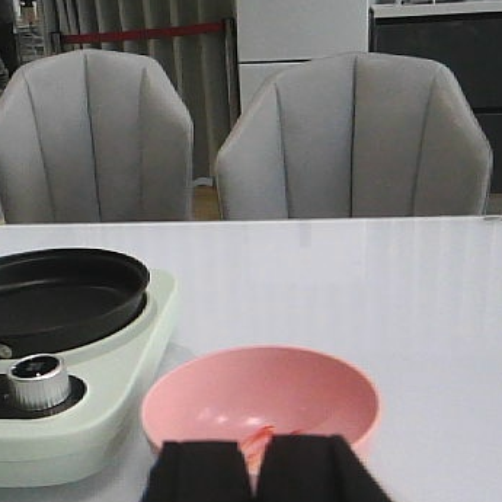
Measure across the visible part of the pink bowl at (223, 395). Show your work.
True size ~ 13.0 cm
Opposite edges: (146, 398), (379, 401)
Apparent size = sqrt((379 - 146)**2 + (401 - 398)**2) = 233 px
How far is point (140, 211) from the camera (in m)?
1.83
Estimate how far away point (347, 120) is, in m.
1.34
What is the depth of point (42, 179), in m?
1.77
